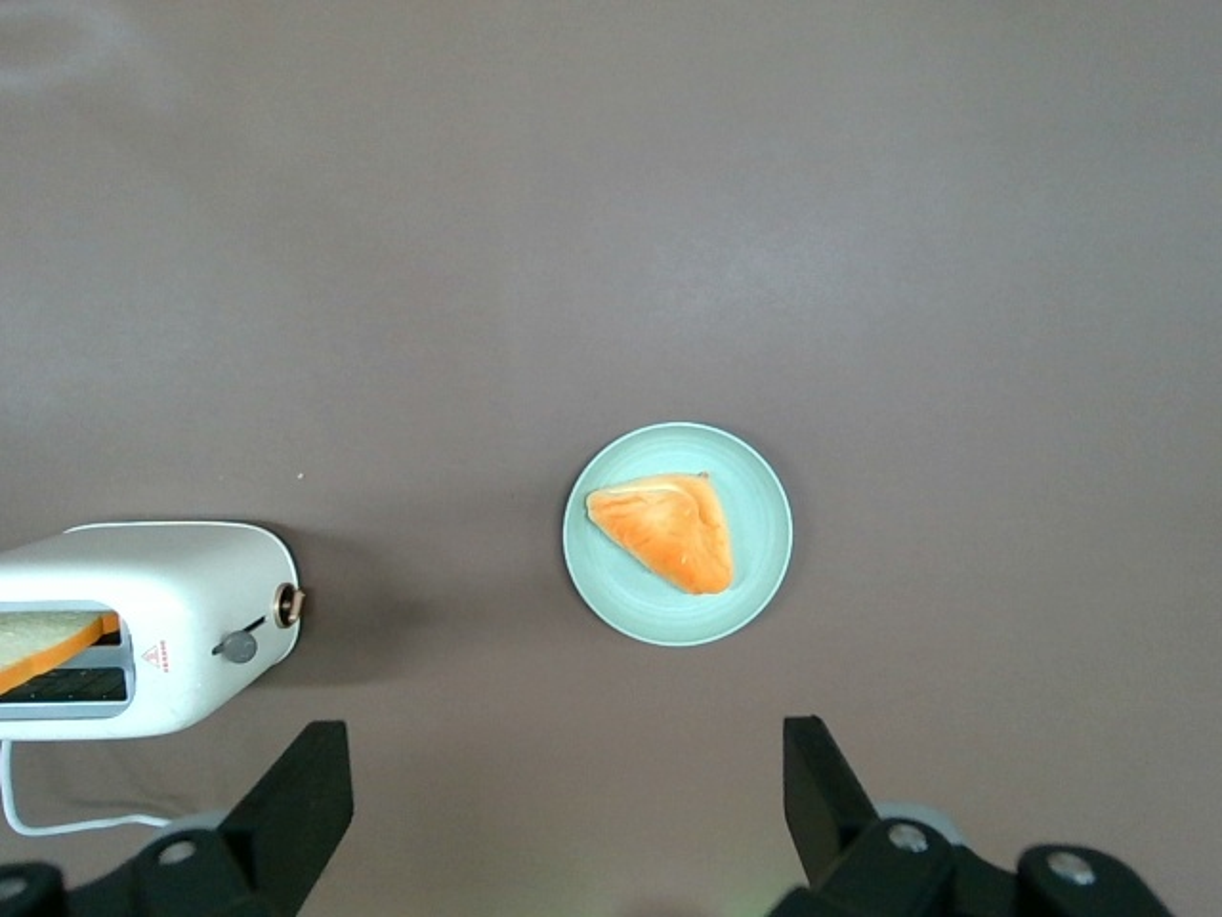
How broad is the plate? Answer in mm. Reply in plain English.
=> Maybe 201 mm.
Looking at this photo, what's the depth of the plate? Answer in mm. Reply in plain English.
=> 663 mm, roughly.
